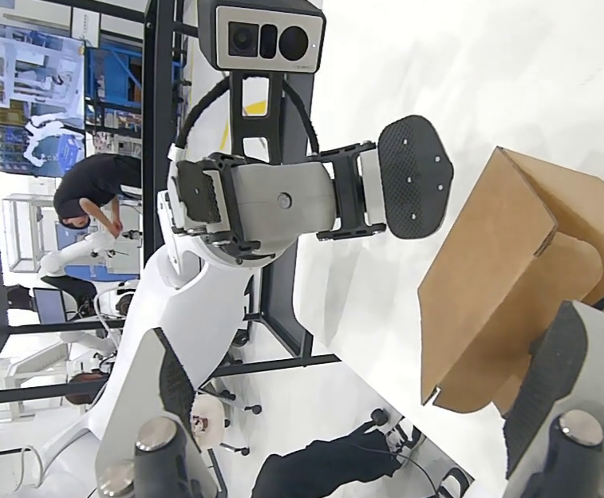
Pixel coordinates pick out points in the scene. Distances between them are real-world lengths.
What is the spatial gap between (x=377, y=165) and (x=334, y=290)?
244 millimetres

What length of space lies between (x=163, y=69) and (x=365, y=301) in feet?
1.98

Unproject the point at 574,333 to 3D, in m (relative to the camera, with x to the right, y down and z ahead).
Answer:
(0.061, 0.019, 0.076)

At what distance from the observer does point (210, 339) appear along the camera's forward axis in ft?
1.16

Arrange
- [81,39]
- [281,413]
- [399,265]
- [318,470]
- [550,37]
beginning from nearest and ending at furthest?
1. [550,37]
2. [399,265]
3. [318,470]
4. [281,413]
5. [81,39]

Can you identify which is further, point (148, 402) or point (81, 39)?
point (81, 39)

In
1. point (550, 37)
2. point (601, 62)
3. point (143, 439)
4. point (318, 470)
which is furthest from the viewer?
point (318, 470)

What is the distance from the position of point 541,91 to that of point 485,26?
7.5 centimetres

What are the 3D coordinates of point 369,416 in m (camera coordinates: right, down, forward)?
(0.208, 0.552, 1.187)

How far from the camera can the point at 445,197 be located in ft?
0.60

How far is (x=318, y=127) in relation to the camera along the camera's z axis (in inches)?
18.81

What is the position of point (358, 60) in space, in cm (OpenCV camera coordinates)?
(5.6, -19.2, 40.7)

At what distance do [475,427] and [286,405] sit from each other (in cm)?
164.2

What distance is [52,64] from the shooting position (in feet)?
10.01

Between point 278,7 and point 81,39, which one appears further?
point 81,39

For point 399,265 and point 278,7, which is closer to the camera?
point 278,7

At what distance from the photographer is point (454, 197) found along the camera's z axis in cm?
28.4

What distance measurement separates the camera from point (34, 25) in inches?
117.47

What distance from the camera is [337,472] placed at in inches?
35.25

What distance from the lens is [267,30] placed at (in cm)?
23.3

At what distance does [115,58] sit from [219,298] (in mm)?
3450

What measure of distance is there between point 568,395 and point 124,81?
3704 mm

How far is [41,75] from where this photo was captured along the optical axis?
10.014 ft
